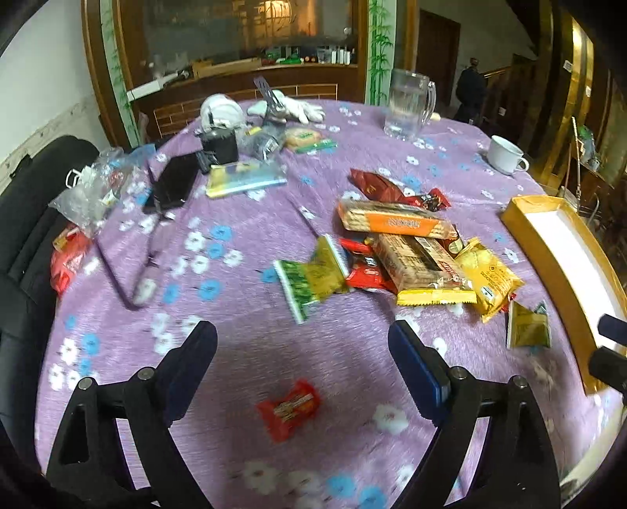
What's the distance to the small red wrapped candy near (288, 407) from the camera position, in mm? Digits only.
134
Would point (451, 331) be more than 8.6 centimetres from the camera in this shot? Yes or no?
yes
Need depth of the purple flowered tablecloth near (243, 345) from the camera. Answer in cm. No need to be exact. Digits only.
17
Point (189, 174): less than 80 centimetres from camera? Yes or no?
yes
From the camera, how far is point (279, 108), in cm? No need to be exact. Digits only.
41
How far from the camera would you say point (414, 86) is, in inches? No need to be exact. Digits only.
13
